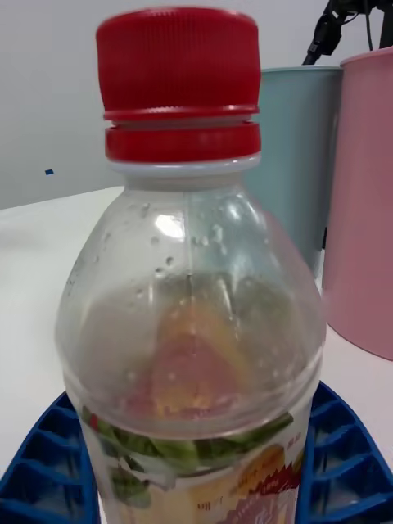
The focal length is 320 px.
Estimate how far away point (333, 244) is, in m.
0.284
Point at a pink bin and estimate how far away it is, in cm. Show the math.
Position in the image: (358, 277)
Edge pixels: (357, 56), (357, 345)
Size in pixels = 345 - 56 = 289 px
Real size ≈ 22.2 cm
Depth = focal length × real size / size in pixels = 320 × 22.2 / 289 = 24.6 cm
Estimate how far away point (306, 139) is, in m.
0.286
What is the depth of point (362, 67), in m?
0.211
